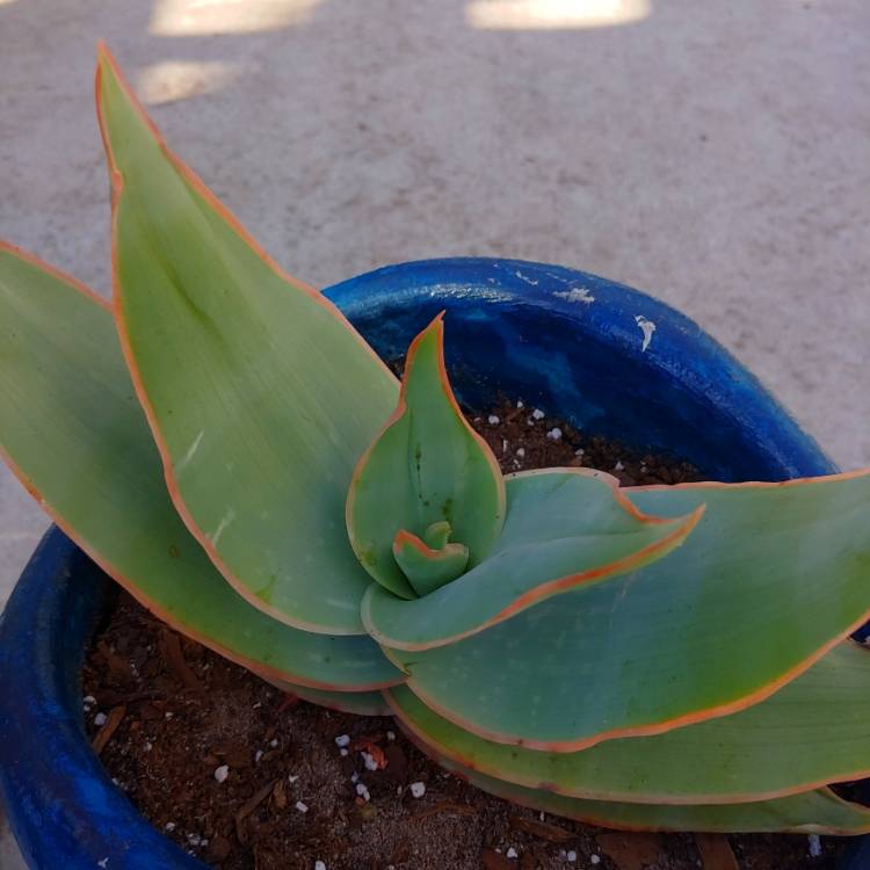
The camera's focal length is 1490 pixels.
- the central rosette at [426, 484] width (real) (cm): 5.4
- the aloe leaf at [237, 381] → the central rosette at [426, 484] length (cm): 8.0
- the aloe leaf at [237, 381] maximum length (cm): 21.7
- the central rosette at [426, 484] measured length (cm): 10.1
